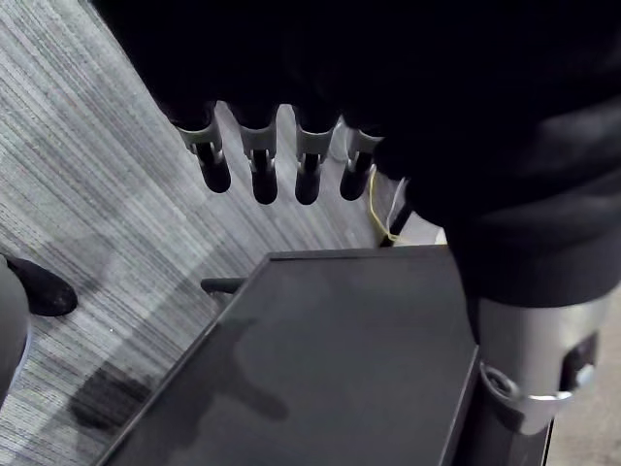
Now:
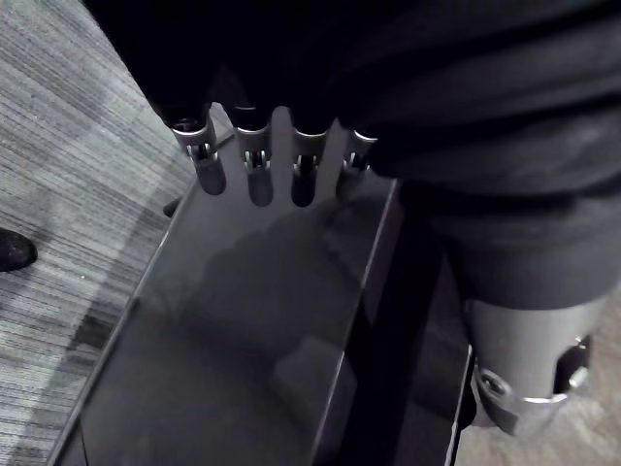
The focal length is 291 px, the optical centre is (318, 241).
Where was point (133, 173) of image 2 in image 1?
[185, 245]
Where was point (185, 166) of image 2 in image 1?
[231, 249]
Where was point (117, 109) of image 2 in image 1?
[192, 194]
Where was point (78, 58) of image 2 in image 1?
[175, 150]
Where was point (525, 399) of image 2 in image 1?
on the gripper
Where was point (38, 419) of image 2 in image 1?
[17, 465]
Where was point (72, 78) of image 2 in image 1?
[166, 164]
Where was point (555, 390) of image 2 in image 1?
on the gripper
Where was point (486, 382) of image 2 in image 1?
on the gripper
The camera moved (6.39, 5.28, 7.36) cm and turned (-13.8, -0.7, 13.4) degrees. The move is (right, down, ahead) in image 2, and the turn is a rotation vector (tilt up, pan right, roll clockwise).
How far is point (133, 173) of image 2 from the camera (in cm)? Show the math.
In image 1: (185, 245)
Lens distortion: small
With the camera's turn undone = (185, 245) rotated by (13.8, 0.7, -13.4) degrees = (184, 206)
Shift in x = 184 - 133 = 51 px
Pixels from centre = 184 - 318 = -134 px
Depth = (focal length × move right - pixels from centre × move ahead) / shift = (291 × 6.39 - (-134) × 7.36) / 51 = (1859.49 - (-986.24)) / 51 = 2845.73 / 51 = 55.8 cm
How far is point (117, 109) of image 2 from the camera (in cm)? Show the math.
In image 1: (192, 194)
Lens distortion: small
With the camera's turn undone = (192, 194) rotated by (13.8, 0.7, -13.4) degrees = (173, 152)
Shift in x = 173 - 117 = 56 px
Pixels from centre = 173 - 318 = -145 px
Depth = (focal length × move right - pixels from centre × move ahead) / shift = (291 × 6.39 - (-145) × 7.36) / 56 = (1859.49 - (-1067.2)) / 56 = 2926.69 / 56 = 52.3 cm
